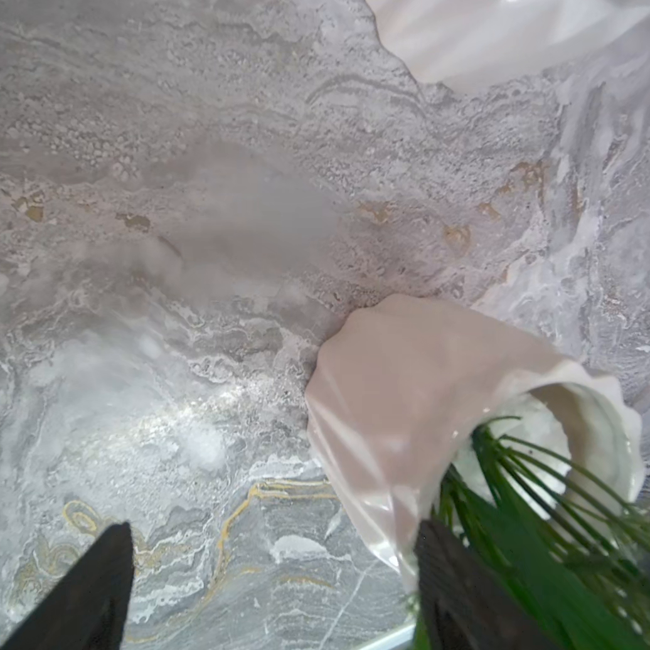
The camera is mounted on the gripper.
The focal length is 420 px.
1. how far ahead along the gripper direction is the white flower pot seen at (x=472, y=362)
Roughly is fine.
Looks like 4 centimeters.
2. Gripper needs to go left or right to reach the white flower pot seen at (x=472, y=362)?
Pretty sure it's right.
